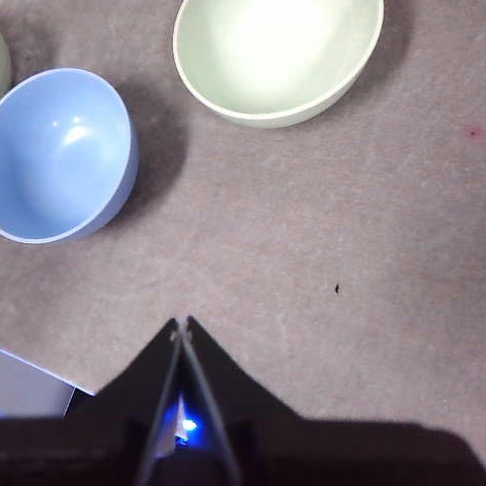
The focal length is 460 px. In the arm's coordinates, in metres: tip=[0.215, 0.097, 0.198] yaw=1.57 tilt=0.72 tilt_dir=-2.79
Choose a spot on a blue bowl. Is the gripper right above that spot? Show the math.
Blue bowl: pixel (53, 154)
Spot straight below the gripper: (262, 360)
Offset right in the picture ~ -0.171 m
Offset up in the picture ~ 0.173 m
Picture right, in the arm's axes = (cos(yaw), sin(yaw)) = (cos(1.57), sin(1.57)) = (0.001, 1.000)
Picture up, in the arm's axes = (-sin(yaw), cos(yaw)) = (-1.000, 0.001)
Move = offset right * picture right + offset up * picture up = -0.171 * (0.001, 1.000) + 0.173 * (-1.000, 0.001) = (-0.173, -0.171) m
Target = tip + move = (0.215, 0.097) + (-0.173, -0.171) = (0.042, -0.074) m
Length of the move = sqrt((-0.173)**2 + (-0.171)**2) = 0.243 m
Lined up (within 0.02 m)? 0.243 >= 0.02, so no
